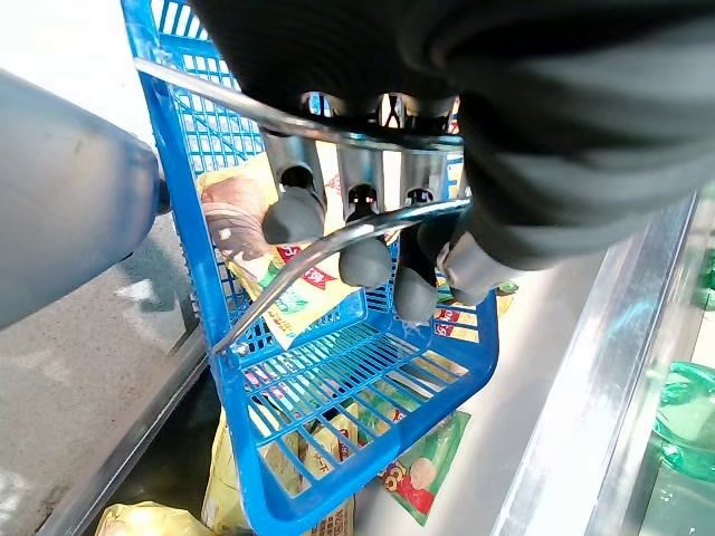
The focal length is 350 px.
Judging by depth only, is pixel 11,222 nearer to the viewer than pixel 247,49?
No

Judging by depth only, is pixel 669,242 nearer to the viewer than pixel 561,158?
No

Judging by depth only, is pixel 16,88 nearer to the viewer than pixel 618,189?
No

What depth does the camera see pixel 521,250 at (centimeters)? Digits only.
7.4

